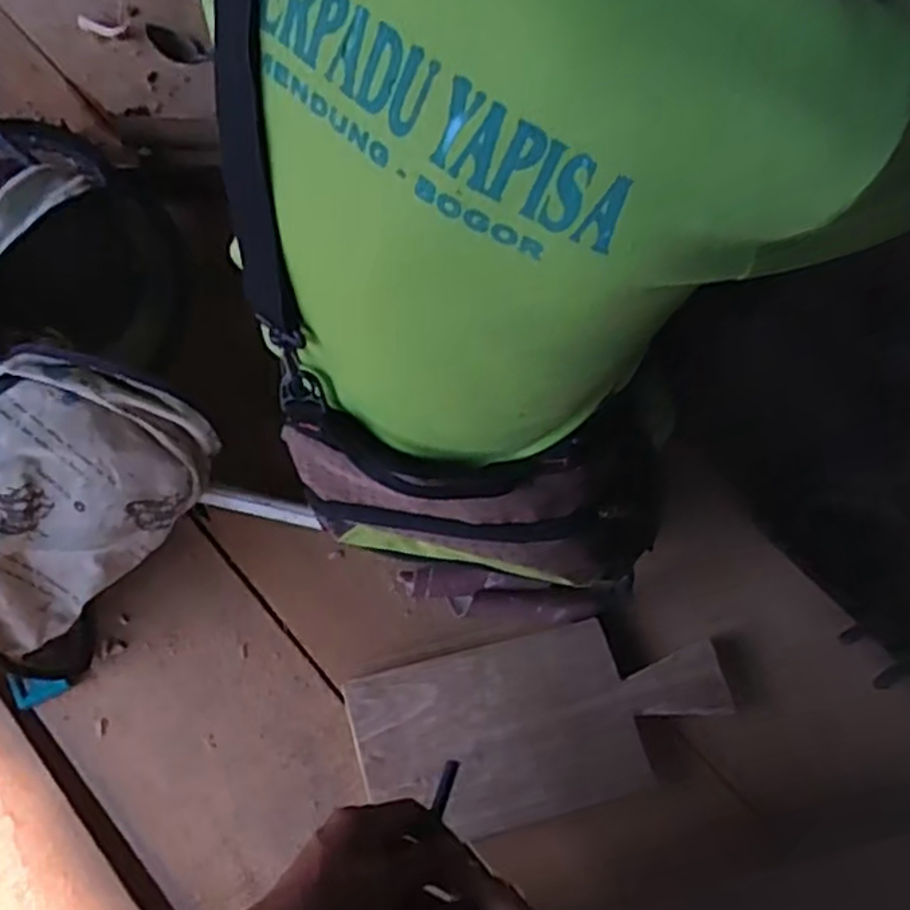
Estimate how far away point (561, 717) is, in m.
0.66
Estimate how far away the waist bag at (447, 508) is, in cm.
58.2
